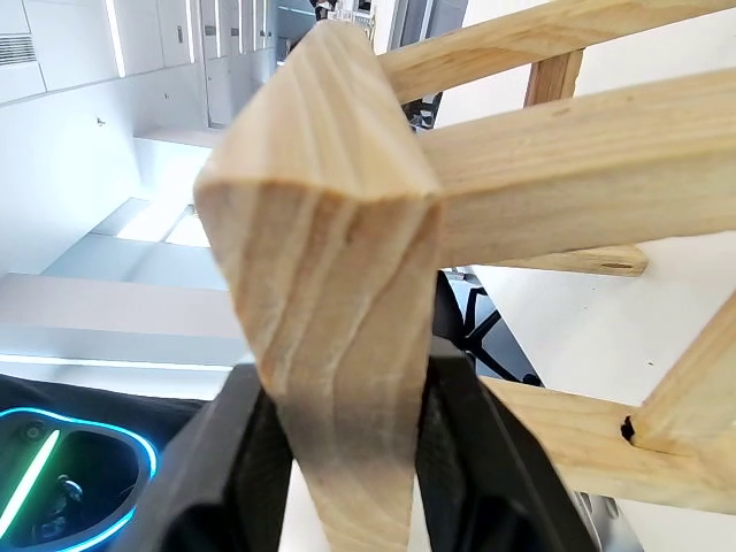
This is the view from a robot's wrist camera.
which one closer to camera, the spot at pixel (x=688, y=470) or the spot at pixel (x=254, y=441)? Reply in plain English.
For the spot at pixel (x=688, y=470) versus the spot at pixel (x=254, y=441), closer to the camera is the spot at pixel (x=254, y=441).
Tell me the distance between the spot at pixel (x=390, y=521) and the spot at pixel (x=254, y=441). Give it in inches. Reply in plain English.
The real-world distance between the spot at pixel (x=390, y=521) and the spot at pixel (x=254, y=441) is approximately 2.4 inches.
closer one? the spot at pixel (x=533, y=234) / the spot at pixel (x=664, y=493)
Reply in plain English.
Comparing the spot at pixel (x=533, y=234) and the spot at pixel (x=664, y=493), the smaller distance from the camera belongs to the spot at pixel (x=533, y=234).
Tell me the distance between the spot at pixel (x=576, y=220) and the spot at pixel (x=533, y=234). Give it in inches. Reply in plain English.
The segment joining the spot at pixel (x=576, y=220) and the spot at pixel (x=533, y=234) has a length of 0.3 inches.
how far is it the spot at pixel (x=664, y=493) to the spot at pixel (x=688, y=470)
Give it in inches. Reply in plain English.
Straight-line distance, the spot at pixel (x=664, y=493) to the spot at pixel (x=688, y=470): 0.4 inches.
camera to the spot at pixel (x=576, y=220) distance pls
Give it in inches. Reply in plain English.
The z-distance from the camera to the spot at pixel (x=576, y=220) is 2.4 inches.
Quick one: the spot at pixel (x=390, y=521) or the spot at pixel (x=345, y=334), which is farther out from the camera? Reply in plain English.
When the spot at pixel (x=345, y=334) and the spot at pixel (x=390, y=521) are compared by camera distance, the farther is the spot at pixel (x=390, y=521).
